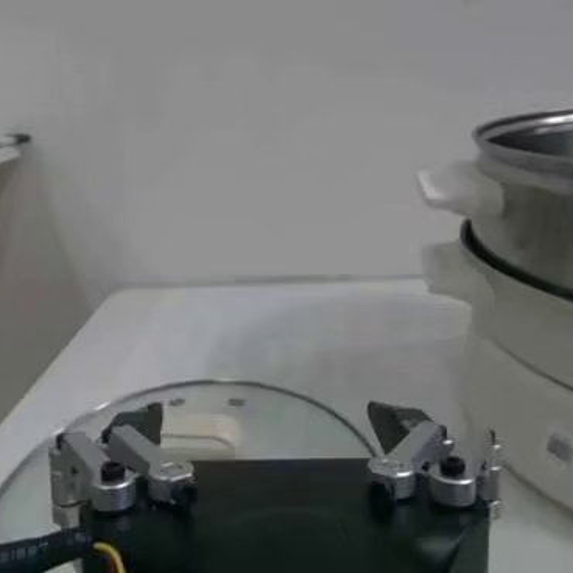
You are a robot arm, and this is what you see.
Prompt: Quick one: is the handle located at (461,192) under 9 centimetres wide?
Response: yes

